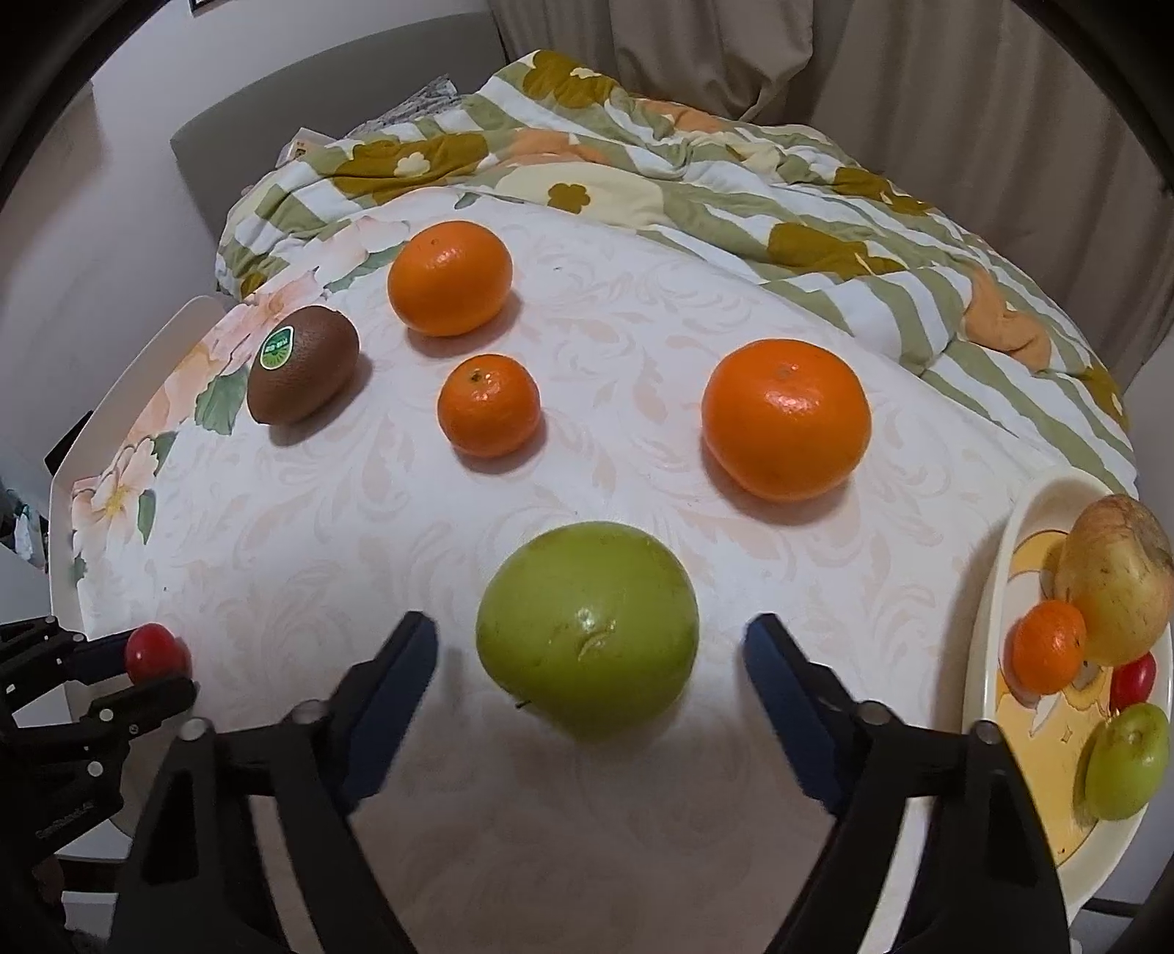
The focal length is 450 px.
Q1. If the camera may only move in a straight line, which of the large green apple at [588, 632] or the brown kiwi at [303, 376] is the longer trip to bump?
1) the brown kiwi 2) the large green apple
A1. 1)

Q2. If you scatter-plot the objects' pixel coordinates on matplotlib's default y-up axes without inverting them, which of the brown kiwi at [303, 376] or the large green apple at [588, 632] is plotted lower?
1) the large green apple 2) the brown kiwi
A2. 2)

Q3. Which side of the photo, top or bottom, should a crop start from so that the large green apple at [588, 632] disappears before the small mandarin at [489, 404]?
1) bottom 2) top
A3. 1)

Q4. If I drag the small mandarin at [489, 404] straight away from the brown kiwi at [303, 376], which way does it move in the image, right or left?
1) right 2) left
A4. 1)

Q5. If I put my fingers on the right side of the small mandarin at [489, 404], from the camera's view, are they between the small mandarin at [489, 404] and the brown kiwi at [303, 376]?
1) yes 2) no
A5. 2)

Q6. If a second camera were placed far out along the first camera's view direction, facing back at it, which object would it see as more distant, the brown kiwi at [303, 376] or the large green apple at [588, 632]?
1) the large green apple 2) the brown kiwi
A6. 1)

